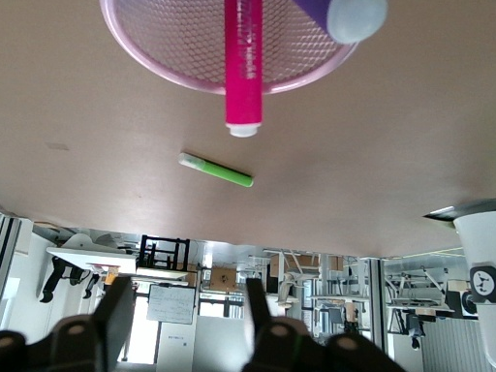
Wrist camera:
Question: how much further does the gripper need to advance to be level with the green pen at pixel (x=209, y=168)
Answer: Still 37.3cm.

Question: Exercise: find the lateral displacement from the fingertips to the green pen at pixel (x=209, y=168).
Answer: It comes to 0.6cm right.

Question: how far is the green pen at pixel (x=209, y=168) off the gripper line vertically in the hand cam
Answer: 0.8cm up in the tool frame.

